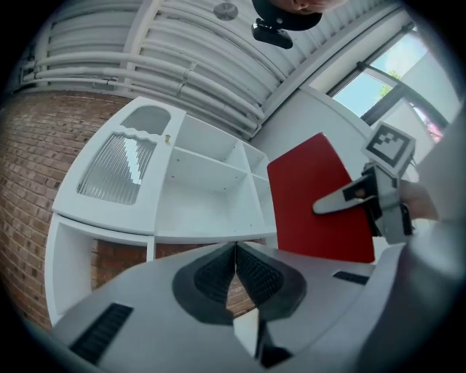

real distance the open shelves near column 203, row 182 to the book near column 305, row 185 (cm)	48
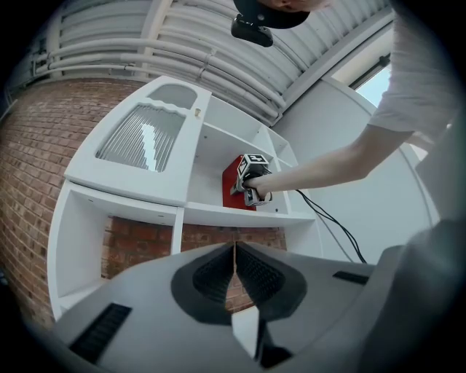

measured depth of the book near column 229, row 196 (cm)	49
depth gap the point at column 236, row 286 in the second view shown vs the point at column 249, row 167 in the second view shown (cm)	7
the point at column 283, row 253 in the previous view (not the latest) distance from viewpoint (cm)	7
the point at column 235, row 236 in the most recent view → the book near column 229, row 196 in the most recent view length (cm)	21
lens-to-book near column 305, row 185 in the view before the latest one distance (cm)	20
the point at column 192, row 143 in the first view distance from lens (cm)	64
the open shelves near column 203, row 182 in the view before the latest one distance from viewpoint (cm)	57
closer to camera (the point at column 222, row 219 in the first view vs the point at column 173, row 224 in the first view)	point at column 173, row 224 in the first view
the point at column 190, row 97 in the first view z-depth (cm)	86
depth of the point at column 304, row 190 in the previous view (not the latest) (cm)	20
